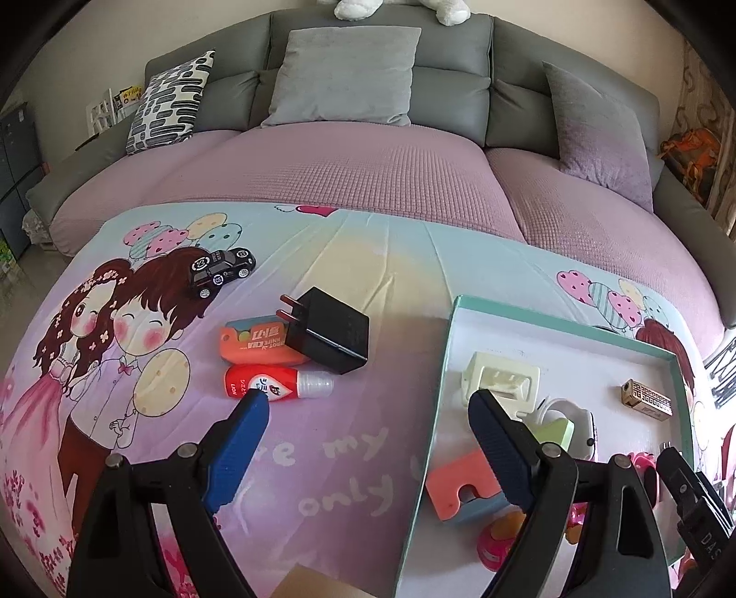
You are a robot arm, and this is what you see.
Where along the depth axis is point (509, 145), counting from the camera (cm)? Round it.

~66 cm

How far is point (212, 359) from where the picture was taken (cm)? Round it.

~20 cm

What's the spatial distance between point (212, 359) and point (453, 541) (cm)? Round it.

~22 cm

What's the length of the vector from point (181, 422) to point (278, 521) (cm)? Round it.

~10 cm

